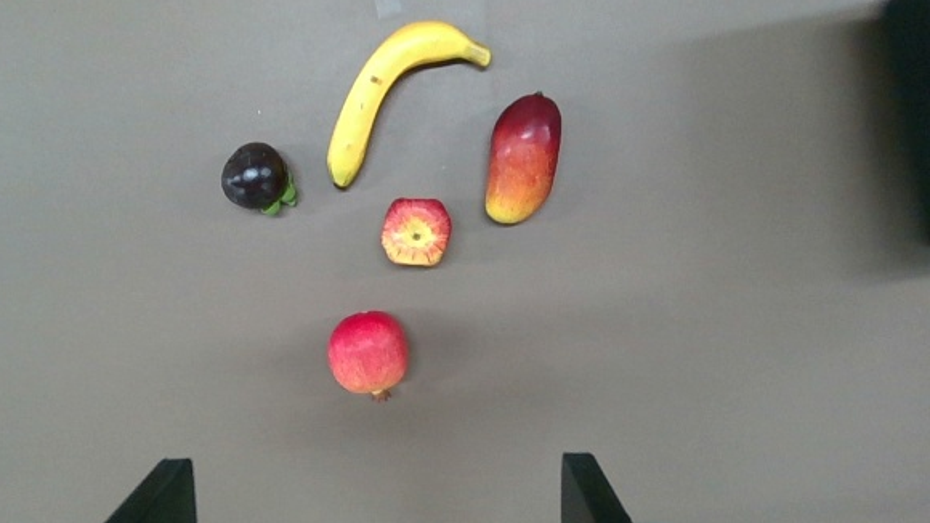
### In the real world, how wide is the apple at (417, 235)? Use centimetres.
6.1

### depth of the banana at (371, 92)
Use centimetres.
56.6

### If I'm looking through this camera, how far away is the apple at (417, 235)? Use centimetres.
56.3

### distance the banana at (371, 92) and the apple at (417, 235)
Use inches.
5.4

